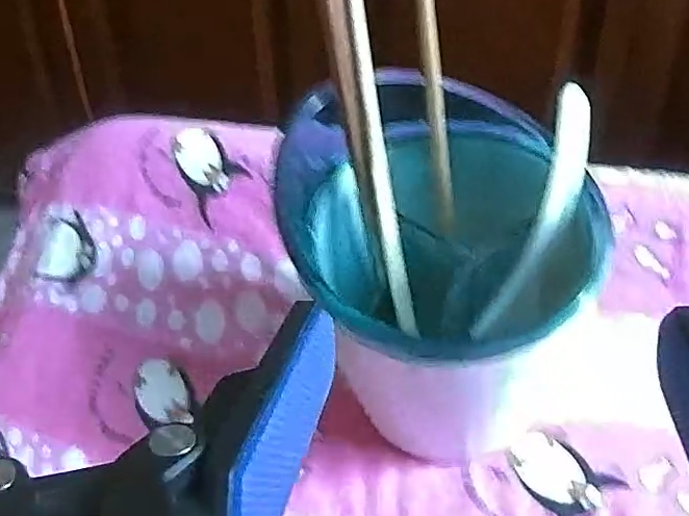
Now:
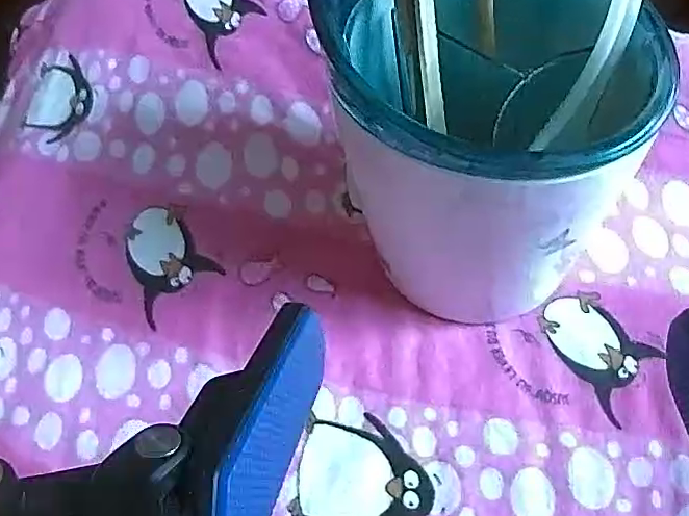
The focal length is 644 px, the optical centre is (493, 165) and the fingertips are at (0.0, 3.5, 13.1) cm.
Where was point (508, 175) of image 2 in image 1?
[455, 360]
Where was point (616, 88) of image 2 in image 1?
[560, 257]
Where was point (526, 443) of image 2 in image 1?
out of view
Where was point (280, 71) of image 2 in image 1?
[266, 230]
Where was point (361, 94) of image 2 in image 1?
[323, 295]
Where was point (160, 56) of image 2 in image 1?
[157, 215]
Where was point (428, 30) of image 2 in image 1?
[387, 216]
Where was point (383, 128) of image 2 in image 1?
[345, 325]
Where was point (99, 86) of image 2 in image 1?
[102, 243]
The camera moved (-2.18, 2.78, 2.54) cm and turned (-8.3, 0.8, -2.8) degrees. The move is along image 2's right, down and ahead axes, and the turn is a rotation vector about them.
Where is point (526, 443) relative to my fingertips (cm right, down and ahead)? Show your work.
Match in image 1: out of view, so can't triangulate
Depth by eye: about 22.4 cm
Right of the camera: about 1.3 cm
Down from the camera: about 10.4 cm
Offset = (right, down, depth) - fingertips = (1.3, 10.4, 22.4) - (0.0, 3.5, 13.1) = (1.3, 6.9, 9.3) cm
Between the fingers? no
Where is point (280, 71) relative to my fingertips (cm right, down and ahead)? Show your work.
Match in image 1: (266, 230)
Lens distortion: too large to triangulate
Depth by eye: about 30.7 cm
Right of the camera: about -10.6 cm
Down from the camera: about -4.7 cm
Offset = (right, down, depth) - fingertips = (-10.6, -4.7, 30.7) - (0.0, 3.5, 13.1) = (-10.6, -8.2, 17.6) cm
Between the fingers? no
